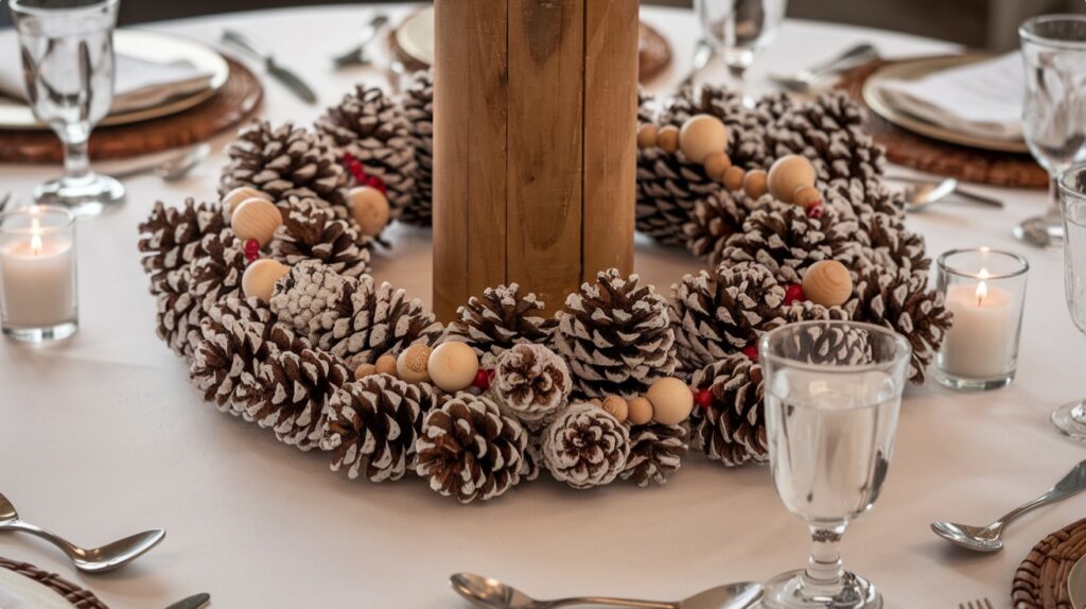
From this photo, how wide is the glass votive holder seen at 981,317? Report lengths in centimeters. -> 4.1 centimetres.
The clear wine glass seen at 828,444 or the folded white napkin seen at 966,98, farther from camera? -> The folded white napkin.
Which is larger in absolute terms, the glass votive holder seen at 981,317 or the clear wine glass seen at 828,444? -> The clear wine glass.
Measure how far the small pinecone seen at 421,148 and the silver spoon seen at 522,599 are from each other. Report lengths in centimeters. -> 42.9 centimetres.
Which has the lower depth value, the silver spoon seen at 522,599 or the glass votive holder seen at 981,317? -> The silver spoon.
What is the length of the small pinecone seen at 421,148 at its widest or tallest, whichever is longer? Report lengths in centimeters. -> 9.7 centimetres.
